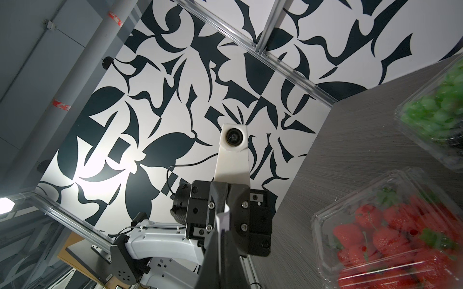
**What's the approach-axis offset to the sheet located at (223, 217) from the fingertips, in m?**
The approach-axis offset between the TCP and the sheet located at (223, 217) is 0.006 meters.

